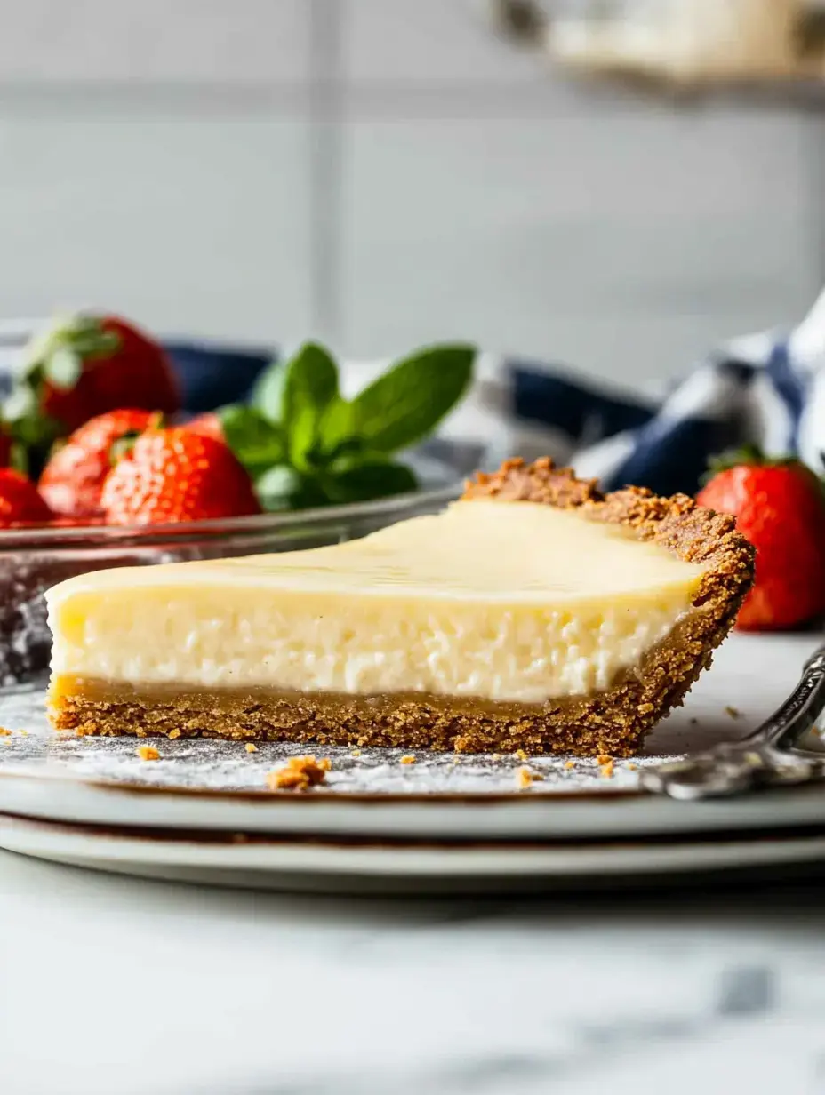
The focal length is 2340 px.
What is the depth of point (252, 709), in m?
0.406
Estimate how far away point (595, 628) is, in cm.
39.6
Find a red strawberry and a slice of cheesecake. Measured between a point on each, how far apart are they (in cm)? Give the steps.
Red strawberry: pixel (93, 372), depth ~ 60.4 cm
Slice of cheesecake: pixel (420, 630), depth ~ 39.9 cm
Difference in the image plane ~ 10.2 cm
Depth difference = 60.4 - 39.9 = 20.5 cm
Distance = sqrt(difference in the image plane**2 + depth difference**2) = sqrt(10.2**2 + 20.5**2) = 22.9 cm
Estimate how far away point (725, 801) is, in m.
0.345
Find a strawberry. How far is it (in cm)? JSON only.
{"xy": [177, 481], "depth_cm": 48.7}
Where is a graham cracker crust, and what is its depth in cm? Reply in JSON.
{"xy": [467, 716], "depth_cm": 40.1}
